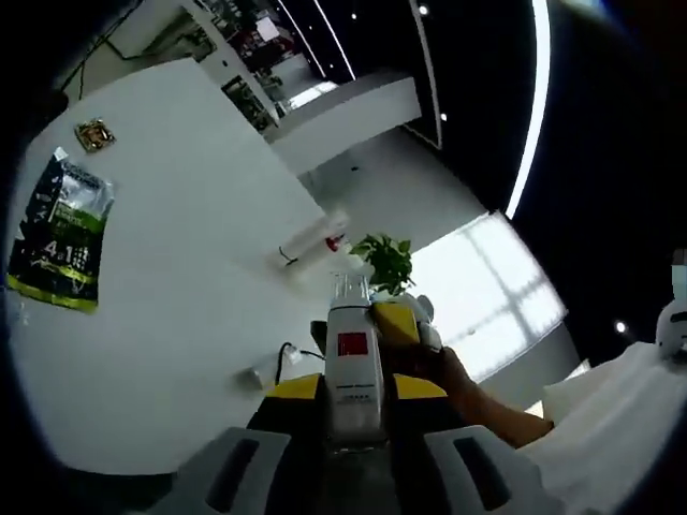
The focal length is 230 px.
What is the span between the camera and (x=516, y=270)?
2334 millimetres

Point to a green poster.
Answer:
(60,233)

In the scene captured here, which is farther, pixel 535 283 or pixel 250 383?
pixel 535 283

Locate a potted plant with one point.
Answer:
(384,259)

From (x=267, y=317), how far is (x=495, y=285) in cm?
277.1

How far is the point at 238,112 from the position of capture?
2.419 feet

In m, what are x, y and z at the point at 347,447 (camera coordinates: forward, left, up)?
(0.075, 0.003, -0.076)

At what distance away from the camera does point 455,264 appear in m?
2.64

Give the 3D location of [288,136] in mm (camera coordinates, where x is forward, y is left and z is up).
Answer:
(2455, 832, 1708)

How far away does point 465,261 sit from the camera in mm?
2613

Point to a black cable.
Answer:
(279, 367)

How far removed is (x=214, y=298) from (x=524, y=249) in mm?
3246

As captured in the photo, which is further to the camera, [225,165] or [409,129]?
[409,129]

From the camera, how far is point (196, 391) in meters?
0.16

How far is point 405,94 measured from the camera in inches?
93.23

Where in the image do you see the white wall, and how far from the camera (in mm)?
(349, 120), 2547 mm

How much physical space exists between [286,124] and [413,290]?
2738 millimetres

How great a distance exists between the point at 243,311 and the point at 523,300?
295.2 centimetres

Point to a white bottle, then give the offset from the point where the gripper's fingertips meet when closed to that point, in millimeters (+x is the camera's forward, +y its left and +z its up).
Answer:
(354, 365), offset (-23, -3, 5)

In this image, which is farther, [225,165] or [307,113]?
[307,113]

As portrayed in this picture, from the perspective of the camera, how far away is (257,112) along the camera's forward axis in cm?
290.2

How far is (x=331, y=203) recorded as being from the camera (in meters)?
3.40
